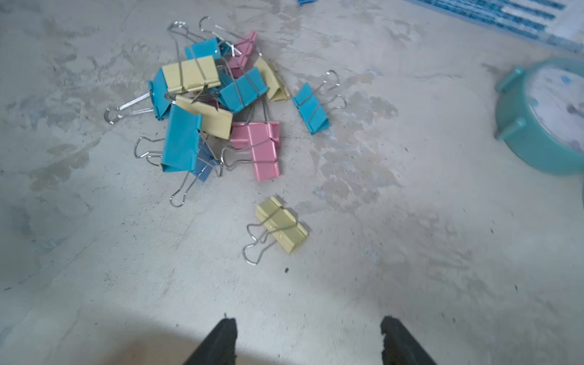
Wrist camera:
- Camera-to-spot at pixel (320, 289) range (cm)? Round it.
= 23
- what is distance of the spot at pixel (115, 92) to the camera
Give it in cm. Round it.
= 31
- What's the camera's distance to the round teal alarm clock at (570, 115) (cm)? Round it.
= 25
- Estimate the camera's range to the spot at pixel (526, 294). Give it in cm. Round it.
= 22
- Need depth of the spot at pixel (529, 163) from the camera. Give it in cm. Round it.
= 27
